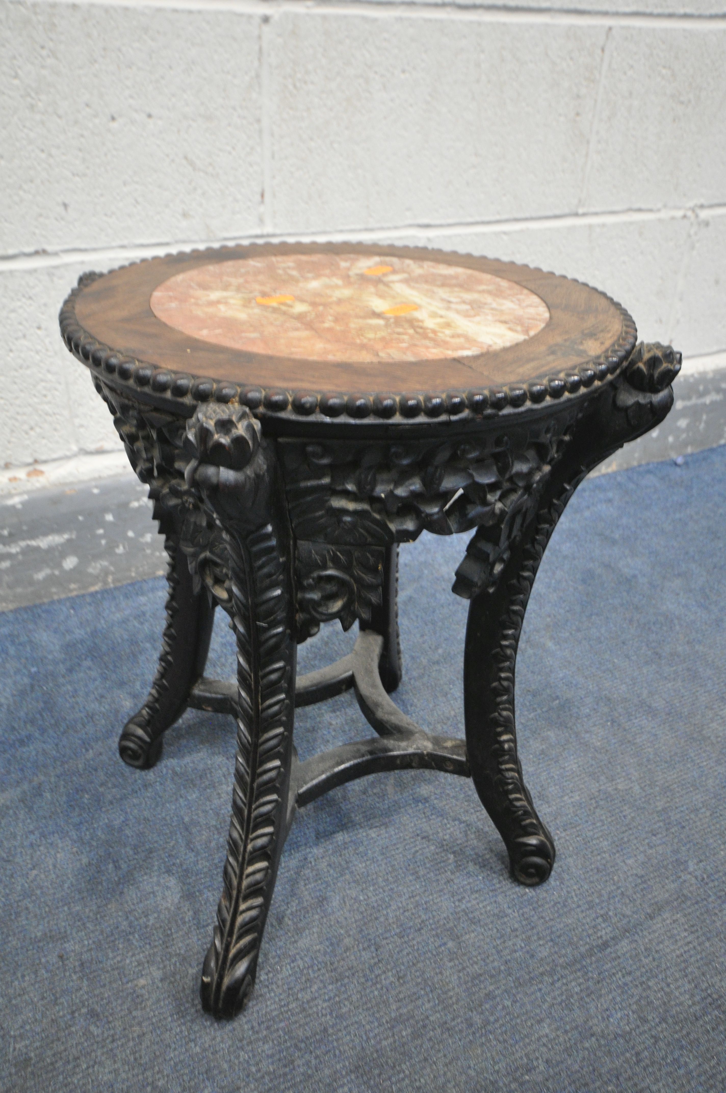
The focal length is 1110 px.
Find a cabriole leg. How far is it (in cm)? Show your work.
Pixel: (257, 685)
Opposite edges: (244, 410), (244, 1004)
Size in the image = 1004 - 410 = 594 px
Real size: about 42.1 cm
Distance = focal length * real size / size in the image = 1110 * 42.1 / 594 = 78.7 cm
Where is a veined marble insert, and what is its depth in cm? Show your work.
Pixel: (348, 309)
Opposite edges: (151, 300), (548, 316)
Size in the image = sqrt((548 - 151)^2 + (316 - 300)^2) = 397 px
Real size: about 29.5 cm
Distance = focal length * real size / size in the image = 1110 * 29.5 / 397 = 82.5 cm
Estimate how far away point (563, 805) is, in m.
1.039
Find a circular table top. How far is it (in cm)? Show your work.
Pixel: (346, 331)
Opposite edges: (61, 323), (634, 340)
Size in the image = sqrt((634 - 61)^2 + (340 - 323)^2) = 573 px
Real size: about 40.0 cm
Distance = focal length * real size / size in the image = 1110 * 40.0 / 573 = 77.5 cm
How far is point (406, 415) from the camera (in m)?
0.662
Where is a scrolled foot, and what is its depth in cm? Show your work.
Pixel: (230, 986)
Opposite edges: (218, 1016), (255, 948)
Size in the image = sqrt((255 - 218)^2 + (1016 - 948)^2) = 77 px
Real size: about 5.8 cm
Distance = focal length * real size / size in the image = 1110 * 5.8 / 77 = 83.6 cm
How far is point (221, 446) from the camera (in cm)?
62.7
